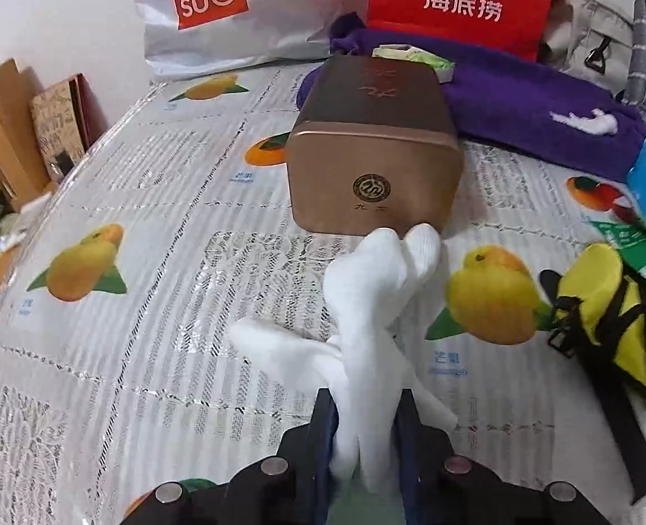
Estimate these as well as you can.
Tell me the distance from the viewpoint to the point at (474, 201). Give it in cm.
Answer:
20.7 centimetres
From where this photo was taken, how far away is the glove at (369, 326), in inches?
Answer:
4.2 inches
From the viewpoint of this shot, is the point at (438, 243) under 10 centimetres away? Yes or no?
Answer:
no
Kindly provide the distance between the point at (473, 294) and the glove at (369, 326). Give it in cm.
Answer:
8.0 centimetres
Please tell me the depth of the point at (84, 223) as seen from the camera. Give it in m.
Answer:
0.214 metres
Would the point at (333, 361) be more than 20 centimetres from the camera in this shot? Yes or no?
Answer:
no
